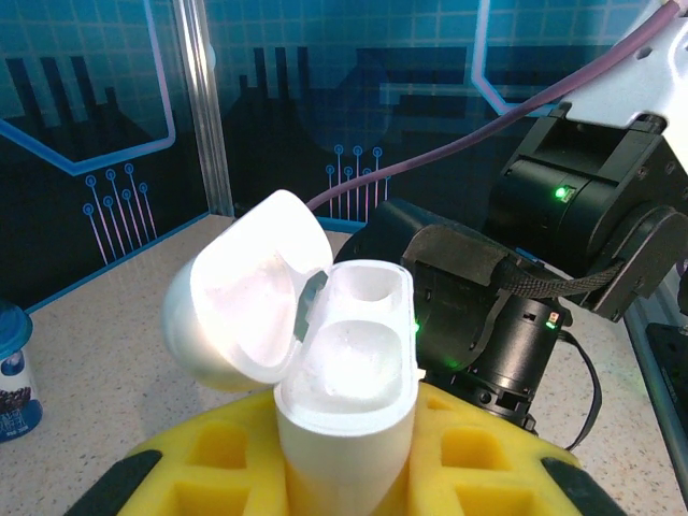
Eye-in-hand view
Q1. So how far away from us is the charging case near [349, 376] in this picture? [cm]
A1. That's 6.3 cm.

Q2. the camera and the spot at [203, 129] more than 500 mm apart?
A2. yes

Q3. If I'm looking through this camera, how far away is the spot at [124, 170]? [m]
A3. I'd say 0.684 m.

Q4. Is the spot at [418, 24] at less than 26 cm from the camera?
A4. no

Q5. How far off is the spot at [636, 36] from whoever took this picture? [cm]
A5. Depth: 18.7 cm.

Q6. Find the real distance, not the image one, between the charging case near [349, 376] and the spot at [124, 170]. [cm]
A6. ~73.6 cm

